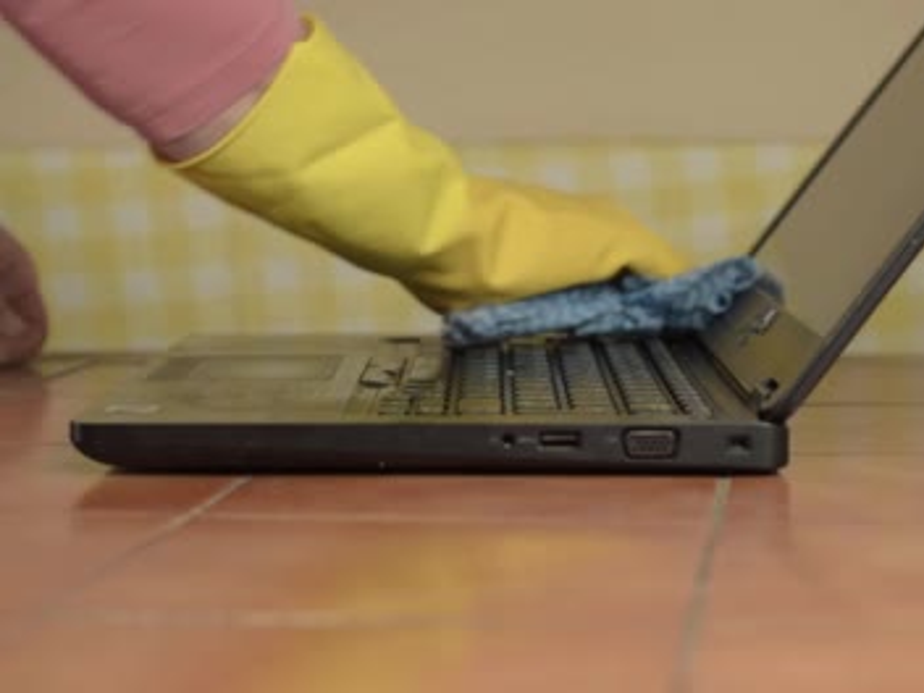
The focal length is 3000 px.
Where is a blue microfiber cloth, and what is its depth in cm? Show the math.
Pixel: (615, 305)
Edges: (444, 332), (778, 284)
Size in the image = √((778 - 444)² + (332 - 284)²) = 337 px
True size ≈ 13.5 cm
Depth = focal length × true size / size in the image = 3000 × 13.5 / 337 = 120.2 cm
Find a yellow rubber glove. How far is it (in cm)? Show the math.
Pixel: (408, 192)
Edges: (234, 129), (681, 271)
Size in the image = √((681 - 234)² + (271 - 129)²) = 469 px
True size ≈ 16.1 cm
Depth = focal length × true size / size in the image = 3000 × 16.1 / 469 = 103.0 cm
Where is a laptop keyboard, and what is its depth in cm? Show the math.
Pixel: (547, 381)
Edges: (374, 402), (689, 379)
Size in the image = √((689 - 374)² + (402 - 379)²) = 316 px
True size ≈ 11.1 cm
Depth = focal length × true size / size in the image = 3000 × 11.1 / 316 = 105.4 cm
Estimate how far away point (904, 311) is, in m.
1.565
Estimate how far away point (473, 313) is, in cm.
118.1
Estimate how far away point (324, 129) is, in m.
0.968
